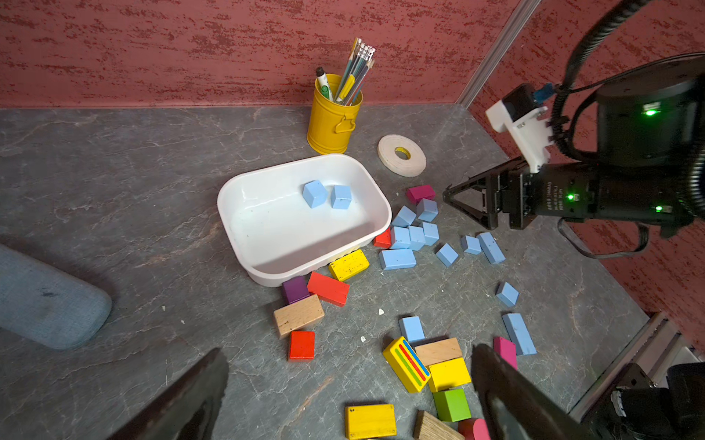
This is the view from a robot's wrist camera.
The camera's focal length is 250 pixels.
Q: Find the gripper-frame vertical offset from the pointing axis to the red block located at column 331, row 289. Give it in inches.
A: In the gripper's frame, the vertical correction needed to align with the red block located at column 331, row 289 is 6.4 inches down.
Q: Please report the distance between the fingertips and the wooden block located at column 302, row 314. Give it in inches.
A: 9.5 inches in a straight line.
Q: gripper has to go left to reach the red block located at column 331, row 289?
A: Yes
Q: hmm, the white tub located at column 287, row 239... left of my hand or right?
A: Left!
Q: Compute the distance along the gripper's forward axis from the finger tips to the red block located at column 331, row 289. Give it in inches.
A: The red block located at column 331, row 289 is 8.5 inches ahead.
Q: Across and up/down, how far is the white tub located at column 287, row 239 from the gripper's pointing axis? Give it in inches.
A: To line the gripper up with the white tub located at column 287, row 239 in its own frame, it should move 3.9 inches left and 4.7 inches down.
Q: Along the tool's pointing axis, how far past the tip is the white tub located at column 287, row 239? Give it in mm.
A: Close to 278 millimeters.
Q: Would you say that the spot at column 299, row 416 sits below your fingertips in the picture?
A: Yes.
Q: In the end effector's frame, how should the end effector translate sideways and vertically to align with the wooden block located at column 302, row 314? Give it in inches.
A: Shift 2.4 inches left and 6.3 inches down.
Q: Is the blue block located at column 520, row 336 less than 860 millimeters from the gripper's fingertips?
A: Yes
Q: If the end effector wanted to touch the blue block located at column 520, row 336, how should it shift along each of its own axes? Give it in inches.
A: The gripper should go 11.1 inches right, 10.3 inches down and 8.7 inches forward.
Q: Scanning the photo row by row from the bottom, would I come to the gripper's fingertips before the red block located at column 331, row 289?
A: Yes.
